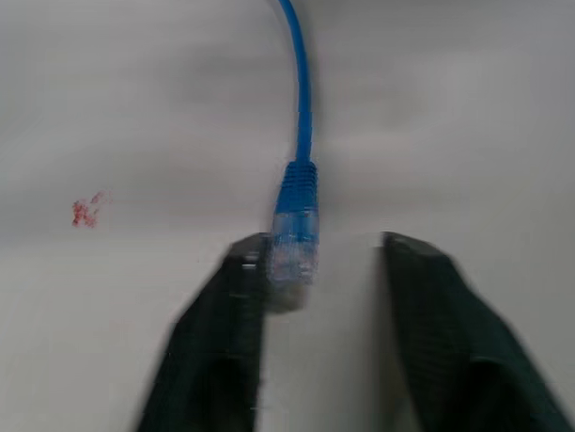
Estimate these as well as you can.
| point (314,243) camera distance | 10 cm |
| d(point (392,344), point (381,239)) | 3 cm |
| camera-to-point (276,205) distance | 10 cm |
